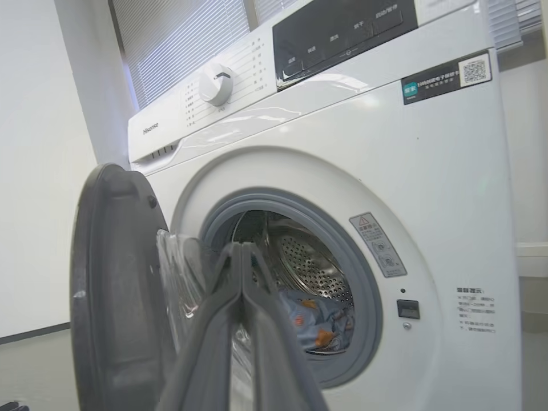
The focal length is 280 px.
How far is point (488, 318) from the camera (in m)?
0.241
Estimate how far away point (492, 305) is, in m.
0.237
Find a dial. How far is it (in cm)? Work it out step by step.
Pixel: (215, 85)
Opposite edges: (206, 101), (224, 66)
Size in pixels = √((224 - 206)² + (101 - 66)²) = 39 px
Real size ≈ 5.5 cm
Depth = focal length × real size / size in pixels = 280 × 5.5 / 39 = 39.5 cm
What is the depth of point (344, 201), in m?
0.326
